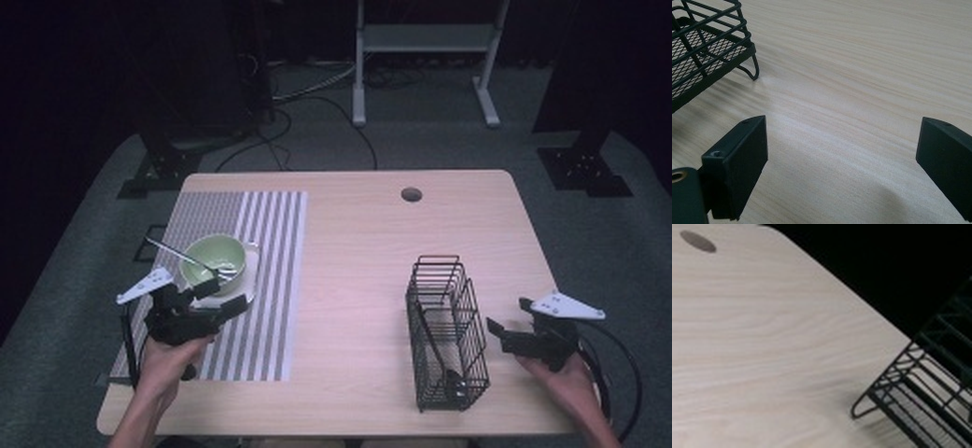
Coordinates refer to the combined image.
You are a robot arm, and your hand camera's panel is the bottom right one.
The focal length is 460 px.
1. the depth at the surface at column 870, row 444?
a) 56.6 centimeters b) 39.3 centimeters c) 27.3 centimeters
b
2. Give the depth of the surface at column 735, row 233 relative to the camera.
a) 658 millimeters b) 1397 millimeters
a
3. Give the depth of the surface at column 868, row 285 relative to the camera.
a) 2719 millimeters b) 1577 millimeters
b
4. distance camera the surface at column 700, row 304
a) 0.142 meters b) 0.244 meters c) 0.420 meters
c
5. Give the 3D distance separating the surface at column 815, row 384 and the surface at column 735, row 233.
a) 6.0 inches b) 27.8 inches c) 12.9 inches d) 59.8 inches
c
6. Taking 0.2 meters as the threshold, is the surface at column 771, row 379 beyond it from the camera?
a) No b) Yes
b
